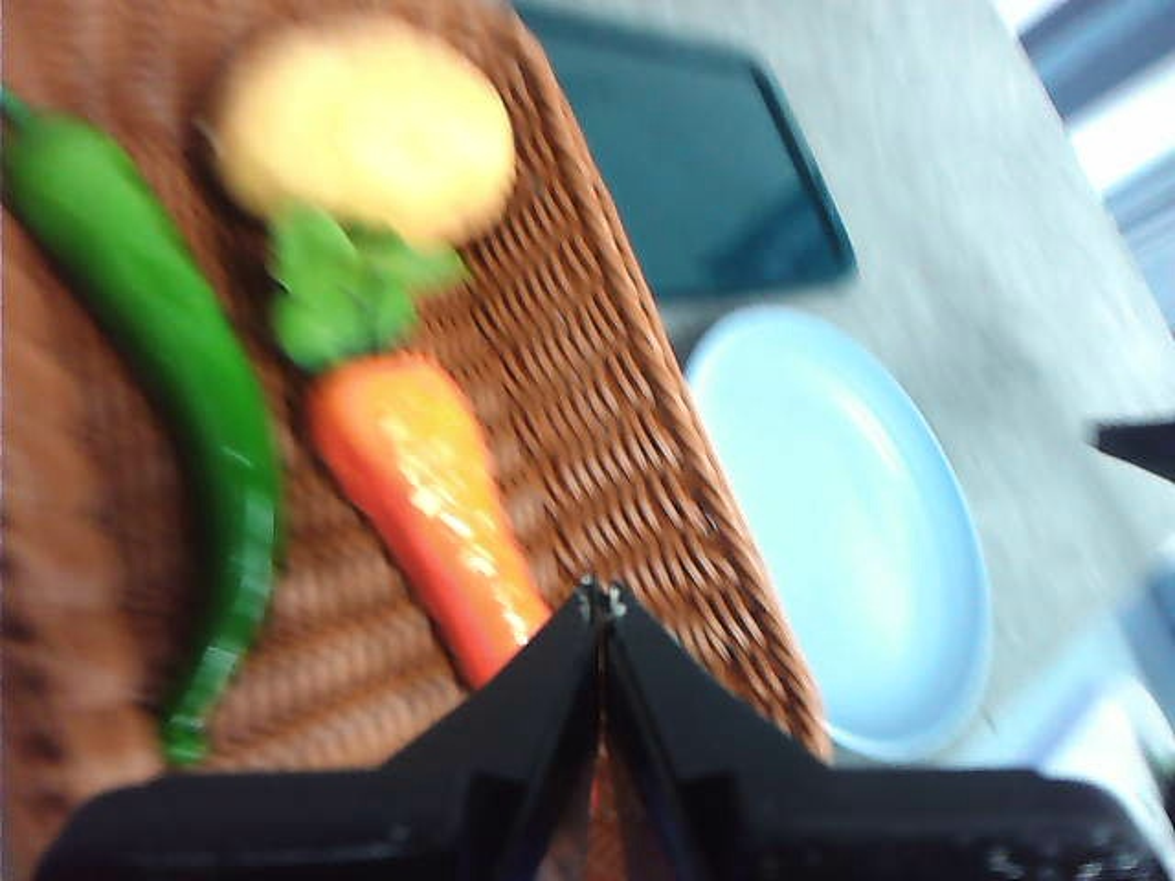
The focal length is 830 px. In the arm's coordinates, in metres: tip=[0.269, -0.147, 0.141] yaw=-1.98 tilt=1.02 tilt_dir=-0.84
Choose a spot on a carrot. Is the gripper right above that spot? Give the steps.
Carrot: at (393, 423)
Going straight down, the gripper lands at: (339, 738)
Gap right in the picture ≈ -0.011 m, after correcting for the viewing angle (in raw pixels, the point is right of the landing spot)
Gap up in the picture ≈ 0.074 m
Picture right, in the arm's axes = (cos(yaw), sin(yaw)) = (cos(-1.98), sin(-1.98)) = (-0.398, -0.917)
Picture up, in the arm's axes = (-sin(yaw), cos(yaw)) = (0.917, -0.398)
Move = gap right · picture right + gap up · picture up = -0.011 · (-0.398, -0.917) + 0.074 · (0.917, -0.398) = (0.072, -0.019) m
Goal = tip + move = (0.269, -0.147) + (0.072, -0.019) = (0.341, -0.166) m
Distance to move = √(0.072² + (-0.019)²) = 0.074 m
Lined up (within 0.02 m)? 0.074 ≥ 0.02, so no
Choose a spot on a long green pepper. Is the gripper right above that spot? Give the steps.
Long green pepper: at (76, 191)
Going straight down, the gripper lands at: (339, 738)
Gap right in the picture ≈ -0.096 m
Gap up in the picture ≈ 0.111 m
Picture right, in the arm's axes = (cos(yaw), sin(yaw)) = (cos(-1.98), sin(-1.98)) = (-0.398, -0.917)
Picture up, in the arm's axes = (-sin(yaw), cos(yaw)) = (0.917, -0.398)
Move = gap right · picture right + gap up · picture up = -0.096 · (-0.398, -0.917) + 0.111 · (0.917, -0.398) = (0.140, 0.044) m
Goal = tip + move = (0.269, -0.147) + (0.140, 0.044) = (0.409, -0.103) m
Distance to move = √(0.140² + 0.044²) = 0.147 m
Lined up (within 0.02 m)? 0.147 ≥ 0.02, so no
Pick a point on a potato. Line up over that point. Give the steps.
Potato: at (360, 120)
Going straight down, the gripper lands at: (339, 738)
Gap right in the picture ≈ -0.040 m, after correcting for the viewing angle (in raw pixels, the point is right of the landing spot)
Gap up in the picture ≈ 0.150 m
Picture right, in the arm's axes = (cos(yaw), sin(yaw)) = (cos(-1.98), sin(-1.98)) = (-0.398, -0.917)
Picture up, in the arm's axes = (-sin(yaw), cos(yaw)) = (0.917, -0.398)
Move = gap right · picture right + gap up · picture up = -0.040 · (-0.398, -0.917) + 0.150 · (0.917, -0.398) = (0.153, -0.023) m
Goal = tip + move = (0.269, -0.147) + (0.153, -0.023) = (0.422, -0.170) m
Distance to move = √(0.153² + (-0.023)²) = 0.155 m
Already lined up (within 0.02 m)? 0.155 ≥ 0.02, so no
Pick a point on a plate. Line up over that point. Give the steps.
Plate: at (838, 468)
Going straight down, the gripper lands at: (339, 738)
Gap right in the picture ≈ 0.231 m
Gap up in the picture ≈ 0.154 m
Picture right, in the arm's axes = (cos(yaw), sin(yaw)) = (cos(-1.98), sin(-1.98)) = (-0.398, -0.917)
Picture up, in the arm's axes = (-sin(yaw), cos(yaw)) = (0.917, -0.398)
Move = gap right · picture right + gap up · picture up = 0.231 · (-0.398, -0.917) + 0.154 · (0.917, -0.398) = (0.049, -0.273) m
Goal = tip + move = (0.269, -0.147) + (0.049, -0.273) = (0.318, -0.420) m
Distance to move = √(0.049² + (-0.273)²) = 0.277 m
Already lined up (within 0.02 m)? 0.277 ≥ 0.02, so no
